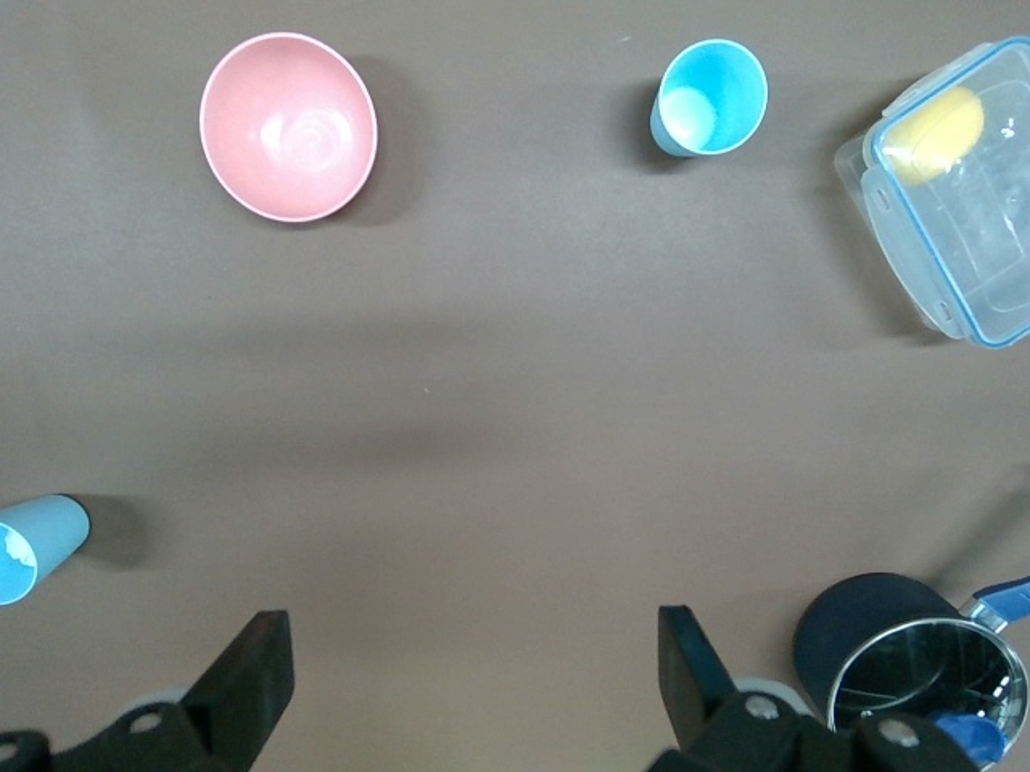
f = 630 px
Is the breadth of the pink bowl smaller than 6cm? (Y/N) Answer: N.
Estimate the distance between the camera and the sky-blue cup @ (713, 92). [centimeters] Answer: 49.1cm.
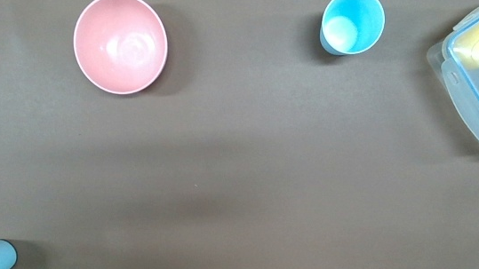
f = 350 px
Estimate the distance between the camera and the sky-blue cup @ (354, 17). [centimeters] Answer: 48.1cm.
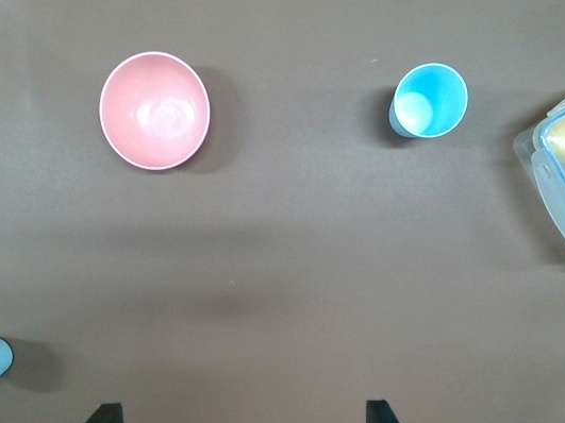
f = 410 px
Estimate the distance between the camera and the pink bowl. [centimeters] Answer: 51.9cm.
